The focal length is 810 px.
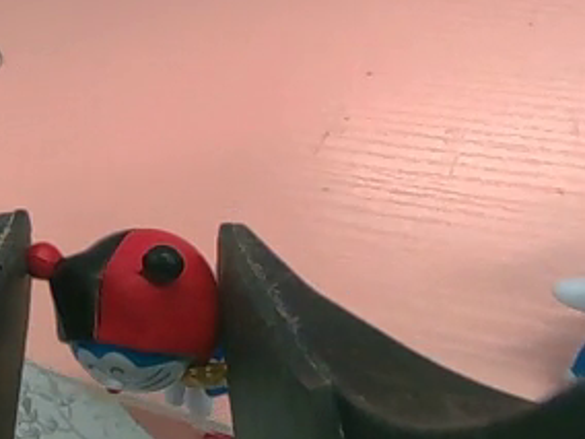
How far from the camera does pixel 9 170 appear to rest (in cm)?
23.3

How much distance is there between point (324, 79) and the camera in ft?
0.76

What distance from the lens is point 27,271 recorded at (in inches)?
5.23

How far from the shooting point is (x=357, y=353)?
0.09m

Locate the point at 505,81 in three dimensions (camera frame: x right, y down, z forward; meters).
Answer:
(0.055, -0.037, 0.225)

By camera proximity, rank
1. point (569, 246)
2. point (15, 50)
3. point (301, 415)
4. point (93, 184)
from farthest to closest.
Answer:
point (15, 50), point (93, 184), point (569, 246), point (301, 415)

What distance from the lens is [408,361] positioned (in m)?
0.09

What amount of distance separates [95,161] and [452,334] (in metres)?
0.11

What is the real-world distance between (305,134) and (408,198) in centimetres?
3.3

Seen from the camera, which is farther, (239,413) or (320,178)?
(320,178)

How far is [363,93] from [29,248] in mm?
122

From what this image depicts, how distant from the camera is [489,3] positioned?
0.773 ft

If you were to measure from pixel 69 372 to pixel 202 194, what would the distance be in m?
0.06

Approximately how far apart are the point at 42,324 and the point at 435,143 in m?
0.11

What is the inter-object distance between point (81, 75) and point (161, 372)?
135 mm

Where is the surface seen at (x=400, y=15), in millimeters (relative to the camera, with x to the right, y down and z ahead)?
(31, -59, 237)

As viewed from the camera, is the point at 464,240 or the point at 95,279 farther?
the point at 464,240

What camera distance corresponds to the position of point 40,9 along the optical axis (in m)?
0.26

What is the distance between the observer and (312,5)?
0.24 metres

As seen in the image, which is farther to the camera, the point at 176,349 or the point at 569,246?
the point at 569,246

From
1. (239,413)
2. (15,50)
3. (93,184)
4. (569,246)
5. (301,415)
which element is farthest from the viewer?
(15,50)

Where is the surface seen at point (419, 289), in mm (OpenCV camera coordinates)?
(29, 16, 205)

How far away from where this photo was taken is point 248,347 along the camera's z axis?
0.11 meters
